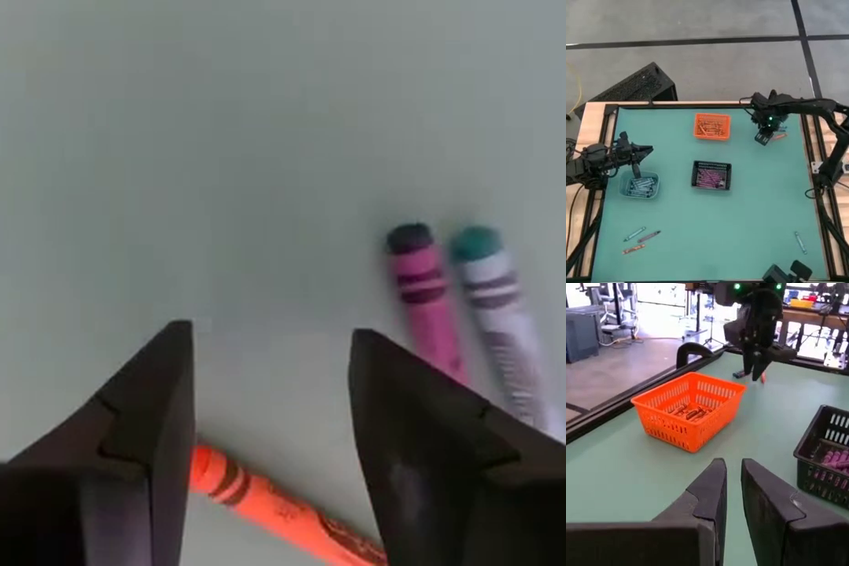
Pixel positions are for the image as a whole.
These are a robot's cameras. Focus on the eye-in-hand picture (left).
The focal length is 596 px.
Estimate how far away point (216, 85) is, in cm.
10.9
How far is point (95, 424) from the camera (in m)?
0.068
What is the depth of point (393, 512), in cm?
8.2
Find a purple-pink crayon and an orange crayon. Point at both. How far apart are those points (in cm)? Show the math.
Purple-pink crayon: pixel (428, 296), depth ≈ 12.5 cm
Orange crayon: pixel (270, 508), depth ≈ 13.7 cm
Difference across the image ≈ 5.9 cm
Depth difference = 13.7 − 12.5 = 1.2 cm
Straight-line distance = √(difference across the image² + depth difference²) = √(5.9² + 1.2²) = 6.0 cm
